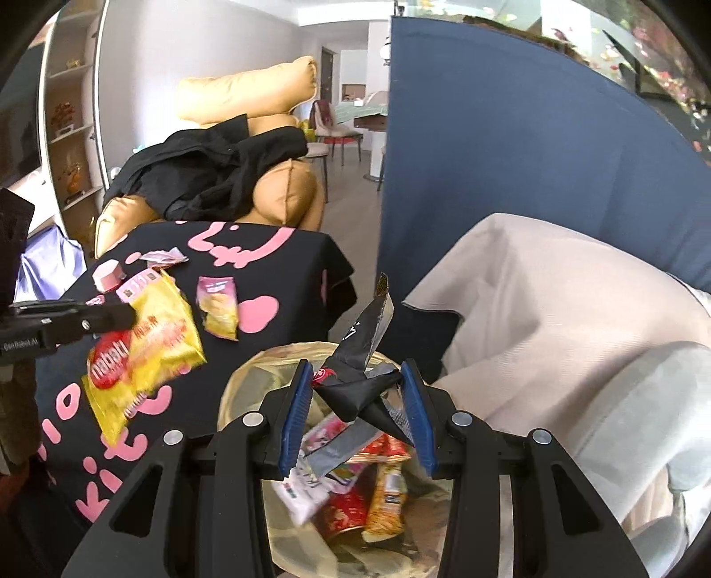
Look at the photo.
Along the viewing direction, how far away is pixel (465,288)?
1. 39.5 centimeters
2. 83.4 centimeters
1
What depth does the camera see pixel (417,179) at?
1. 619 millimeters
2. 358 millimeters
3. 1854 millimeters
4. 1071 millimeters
2
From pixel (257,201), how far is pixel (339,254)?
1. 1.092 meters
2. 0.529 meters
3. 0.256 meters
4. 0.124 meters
3
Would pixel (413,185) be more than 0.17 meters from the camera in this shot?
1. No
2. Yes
2
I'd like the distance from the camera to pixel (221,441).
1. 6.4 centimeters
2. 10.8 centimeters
1
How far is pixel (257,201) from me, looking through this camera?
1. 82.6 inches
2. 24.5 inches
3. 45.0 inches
2
